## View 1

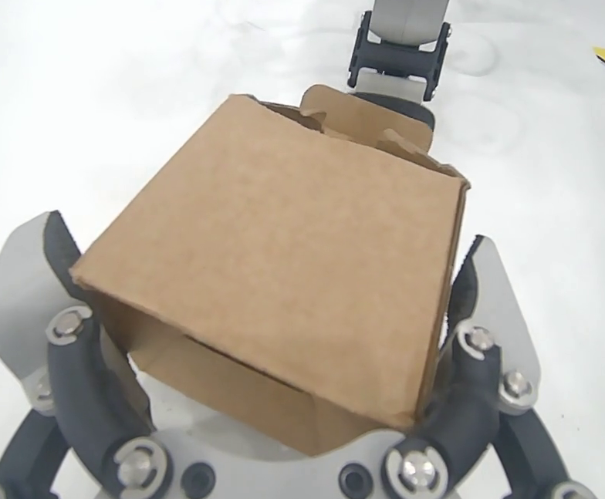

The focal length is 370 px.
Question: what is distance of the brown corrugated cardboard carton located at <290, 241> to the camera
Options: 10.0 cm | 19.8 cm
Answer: 10.0 cm

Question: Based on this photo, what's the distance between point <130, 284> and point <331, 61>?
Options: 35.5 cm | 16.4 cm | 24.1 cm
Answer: 24.1 cm

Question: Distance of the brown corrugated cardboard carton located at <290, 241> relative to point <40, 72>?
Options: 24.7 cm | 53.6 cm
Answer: 24.7 cm

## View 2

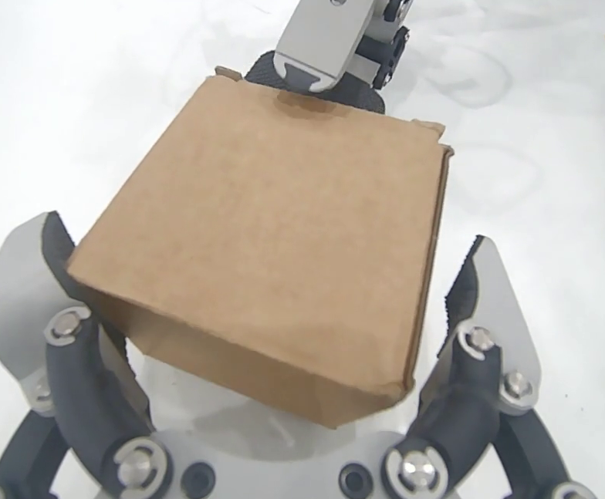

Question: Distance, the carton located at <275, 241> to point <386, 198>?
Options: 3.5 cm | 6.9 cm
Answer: 3.5 cm

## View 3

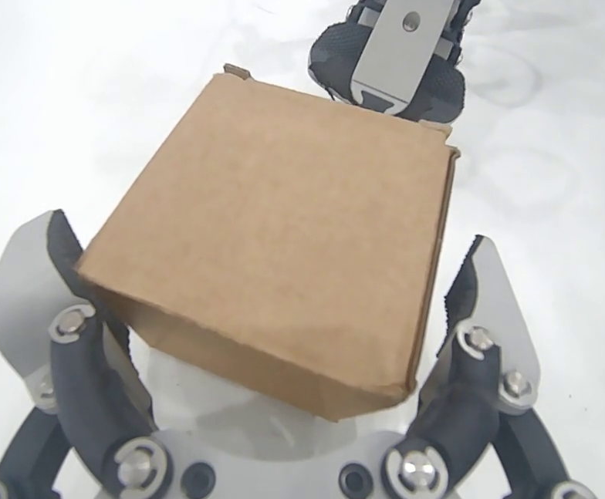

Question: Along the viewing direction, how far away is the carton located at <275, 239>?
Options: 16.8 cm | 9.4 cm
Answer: 9.4 cm

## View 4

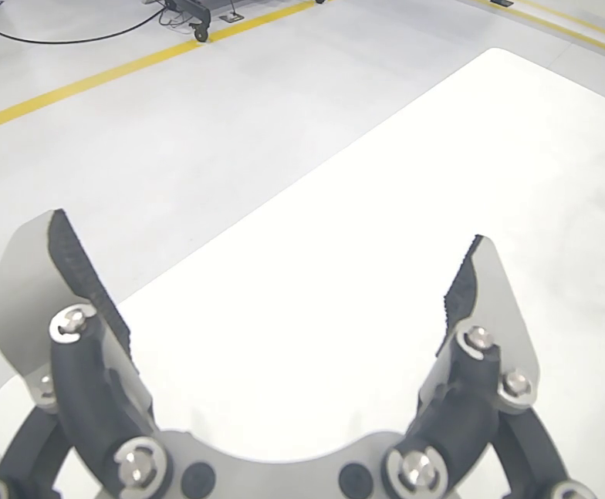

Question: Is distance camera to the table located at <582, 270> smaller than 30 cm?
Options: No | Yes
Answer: No

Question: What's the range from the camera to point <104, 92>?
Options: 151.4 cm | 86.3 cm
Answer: 151.4 cm

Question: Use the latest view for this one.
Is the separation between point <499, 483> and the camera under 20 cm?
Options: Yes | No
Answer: No

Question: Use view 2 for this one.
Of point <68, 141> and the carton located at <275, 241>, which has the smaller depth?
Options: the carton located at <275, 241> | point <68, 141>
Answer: the carton located at <275, 241>

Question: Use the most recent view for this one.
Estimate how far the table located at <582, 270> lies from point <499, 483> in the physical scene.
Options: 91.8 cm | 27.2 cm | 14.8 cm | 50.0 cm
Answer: 27.2 cm

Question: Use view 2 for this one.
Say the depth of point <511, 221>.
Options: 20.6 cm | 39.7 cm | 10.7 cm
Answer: 20.6 cm

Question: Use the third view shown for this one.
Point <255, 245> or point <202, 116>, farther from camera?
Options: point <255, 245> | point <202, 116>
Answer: point <202, 116>

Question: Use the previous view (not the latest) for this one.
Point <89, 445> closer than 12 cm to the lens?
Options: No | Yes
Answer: Yes

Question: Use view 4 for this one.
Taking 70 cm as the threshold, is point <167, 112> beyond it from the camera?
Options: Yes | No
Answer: Yes

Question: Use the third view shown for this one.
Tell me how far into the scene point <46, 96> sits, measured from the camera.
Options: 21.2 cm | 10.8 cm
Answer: 21.2 cm

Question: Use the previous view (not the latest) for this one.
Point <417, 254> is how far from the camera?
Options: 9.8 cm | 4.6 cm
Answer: 9.8 cm

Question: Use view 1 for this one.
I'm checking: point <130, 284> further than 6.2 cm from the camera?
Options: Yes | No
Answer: Yes

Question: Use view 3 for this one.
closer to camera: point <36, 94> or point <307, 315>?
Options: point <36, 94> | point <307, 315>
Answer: point <307, 315>

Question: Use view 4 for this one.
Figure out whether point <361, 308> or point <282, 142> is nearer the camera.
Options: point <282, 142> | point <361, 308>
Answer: point <361, 308>

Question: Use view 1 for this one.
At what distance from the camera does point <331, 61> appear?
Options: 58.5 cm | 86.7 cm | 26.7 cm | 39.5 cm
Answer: 26.7 cm

